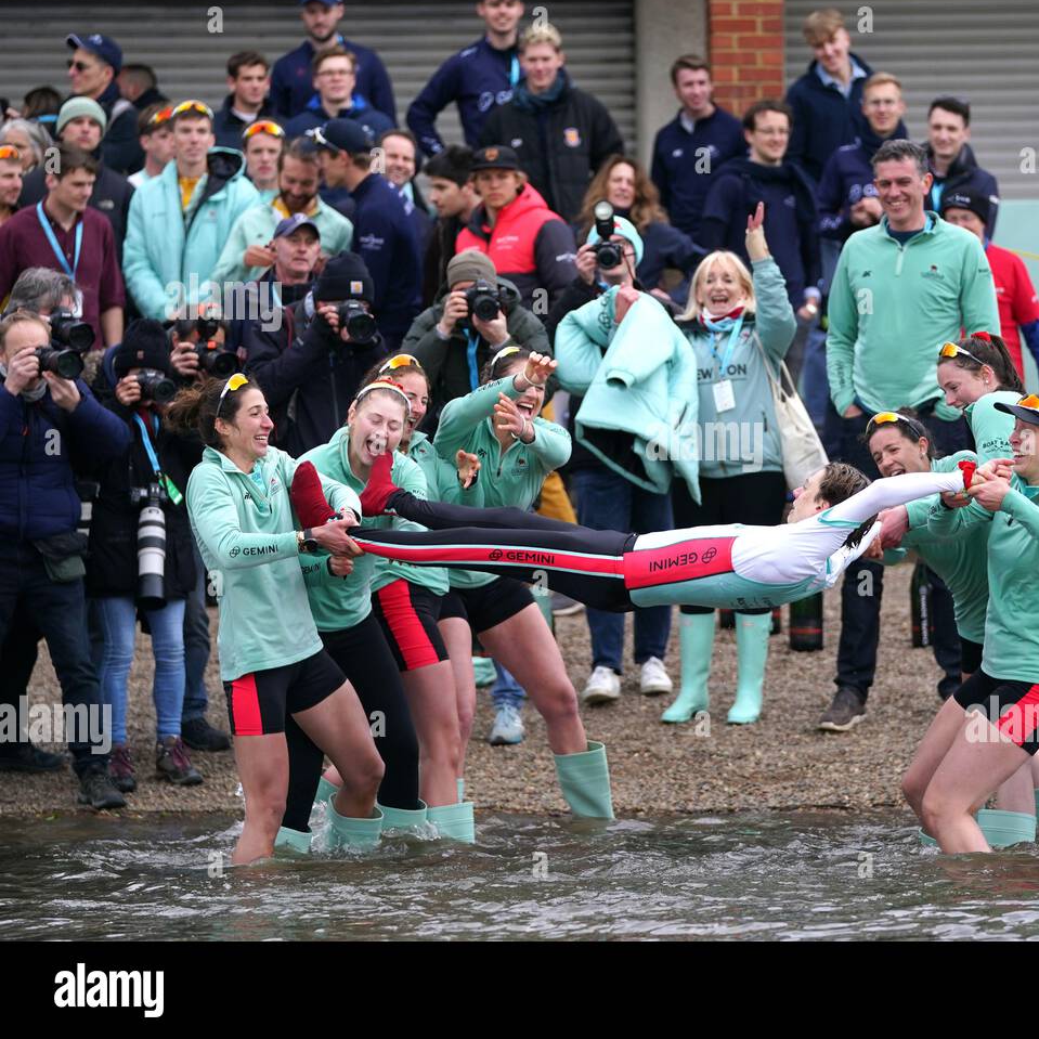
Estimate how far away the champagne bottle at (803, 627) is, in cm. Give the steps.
Edges: (806, 597), (806, 652)
True size: about 29.9 cm
Size in pixels = 652 - 597 = 55 px
Focal length: about 3970 px
Distance from the camera = focal length * true size / size in pixels = 3970 * 29.9 / 55 = 2158.2 cm
